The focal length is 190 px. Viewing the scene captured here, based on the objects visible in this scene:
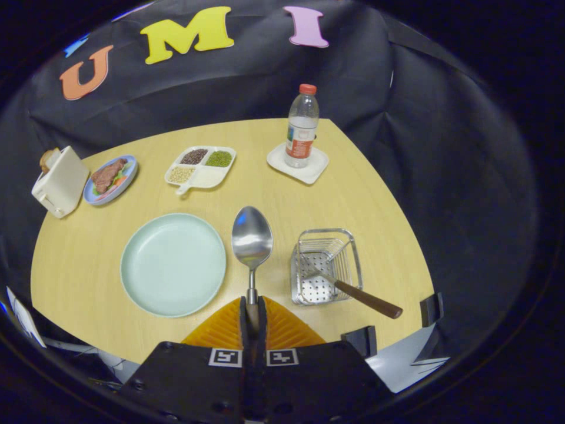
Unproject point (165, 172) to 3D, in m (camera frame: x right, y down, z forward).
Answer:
(-0.311, -0.127, 0.430)

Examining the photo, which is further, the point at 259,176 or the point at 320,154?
the point at 320,154

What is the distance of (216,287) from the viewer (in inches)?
9.53

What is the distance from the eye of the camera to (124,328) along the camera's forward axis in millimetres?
170

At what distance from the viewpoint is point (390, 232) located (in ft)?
1.13

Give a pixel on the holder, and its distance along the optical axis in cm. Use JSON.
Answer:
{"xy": [325, 264], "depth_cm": 29.2}

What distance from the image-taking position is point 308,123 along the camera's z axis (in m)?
0.34

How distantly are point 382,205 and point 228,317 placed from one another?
40.6 centimetres

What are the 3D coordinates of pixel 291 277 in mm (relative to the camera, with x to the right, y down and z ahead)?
(15, 114, 273)

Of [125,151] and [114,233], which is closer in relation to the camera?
[114,233]

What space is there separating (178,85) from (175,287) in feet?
2.53

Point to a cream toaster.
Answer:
[60, 181]

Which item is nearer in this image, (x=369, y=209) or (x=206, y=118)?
(x=369, y=209)

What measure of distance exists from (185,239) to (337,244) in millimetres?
257

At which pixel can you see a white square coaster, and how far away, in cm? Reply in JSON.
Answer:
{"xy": [297, 165], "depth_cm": 43.1}

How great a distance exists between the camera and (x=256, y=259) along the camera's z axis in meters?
0.15

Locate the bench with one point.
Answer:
(70,264)

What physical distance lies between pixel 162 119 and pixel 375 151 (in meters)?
1.02

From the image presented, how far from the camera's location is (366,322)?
22.8 centimetres

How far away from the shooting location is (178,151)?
0.50 m

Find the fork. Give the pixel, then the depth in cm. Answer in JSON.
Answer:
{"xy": [347, 289], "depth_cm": 18.1}

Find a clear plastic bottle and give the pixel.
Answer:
(301, 126)

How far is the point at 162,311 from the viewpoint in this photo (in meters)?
0.20
